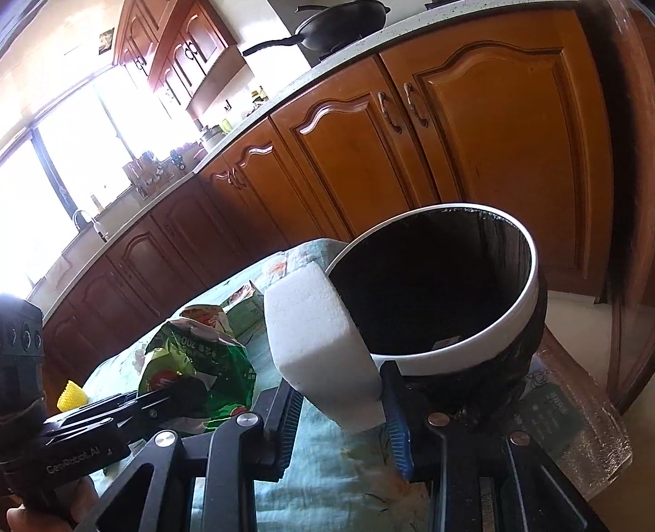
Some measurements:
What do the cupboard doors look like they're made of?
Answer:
They look like they're made of varnished wood.
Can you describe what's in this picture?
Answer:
In a kitchen with brown cupboards, a black gripper is by a white block and a lined bin, with shiny green packaging and a yellow object on a pale patterned cloth.
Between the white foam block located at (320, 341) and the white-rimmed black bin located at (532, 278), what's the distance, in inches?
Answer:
6.0 inches
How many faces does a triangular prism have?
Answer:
Five faces
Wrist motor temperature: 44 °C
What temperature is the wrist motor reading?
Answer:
44 °C
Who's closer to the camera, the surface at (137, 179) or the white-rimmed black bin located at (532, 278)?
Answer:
the white-rimmed black bin located at (532, 278)
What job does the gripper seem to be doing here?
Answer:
It seems to be moving a white block at or near a lined bin, perhaps to throw it away.
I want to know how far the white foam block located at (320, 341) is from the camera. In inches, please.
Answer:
3.4 inches
